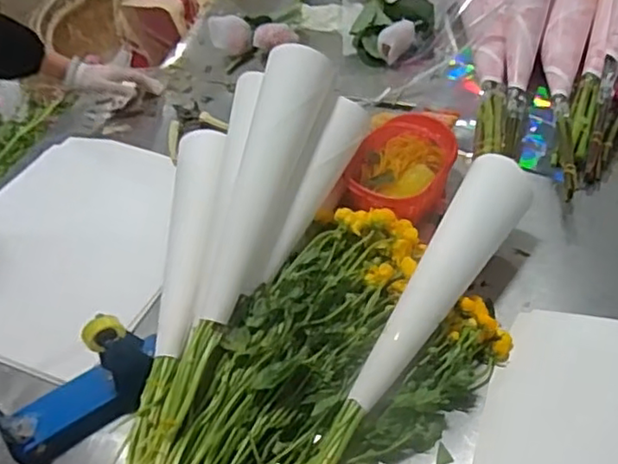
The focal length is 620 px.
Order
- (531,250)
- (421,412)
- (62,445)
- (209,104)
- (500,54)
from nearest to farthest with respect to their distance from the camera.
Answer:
(421,412)
(62,445)
(531,250)
(500,54)
(209,104)

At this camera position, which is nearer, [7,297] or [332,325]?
[332,325]

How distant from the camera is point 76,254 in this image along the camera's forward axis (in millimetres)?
1196

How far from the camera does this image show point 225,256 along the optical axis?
81.1cm

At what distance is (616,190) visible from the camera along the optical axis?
37.65 inches

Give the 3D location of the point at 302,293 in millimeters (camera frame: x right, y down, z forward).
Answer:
(-3, 79, 793)

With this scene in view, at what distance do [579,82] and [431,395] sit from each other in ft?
2.30

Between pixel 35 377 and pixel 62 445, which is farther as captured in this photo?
pixel 35 377

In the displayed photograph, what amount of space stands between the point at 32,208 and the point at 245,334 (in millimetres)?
583

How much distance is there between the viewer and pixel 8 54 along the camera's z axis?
1.20 meters

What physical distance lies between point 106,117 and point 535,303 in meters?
0.88

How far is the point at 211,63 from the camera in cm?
136.4

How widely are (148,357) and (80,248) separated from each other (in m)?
0.43

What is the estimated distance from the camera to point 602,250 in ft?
2.81

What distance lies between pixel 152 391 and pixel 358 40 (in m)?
0.86

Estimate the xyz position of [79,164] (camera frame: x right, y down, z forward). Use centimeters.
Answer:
(-39.1, -11.2, 120.8)

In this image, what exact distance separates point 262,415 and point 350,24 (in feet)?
3.00

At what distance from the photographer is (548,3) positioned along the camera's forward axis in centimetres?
116.5

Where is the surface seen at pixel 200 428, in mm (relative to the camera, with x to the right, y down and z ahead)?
(-119, 226, 721)

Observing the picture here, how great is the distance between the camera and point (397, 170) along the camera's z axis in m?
0.96

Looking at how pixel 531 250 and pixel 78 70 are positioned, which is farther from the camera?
pixel 78 70

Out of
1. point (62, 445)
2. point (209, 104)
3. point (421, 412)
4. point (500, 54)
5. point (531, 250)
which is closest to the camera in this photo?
point (421, 412)

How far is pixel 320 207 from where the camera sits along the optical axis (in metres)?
0.91
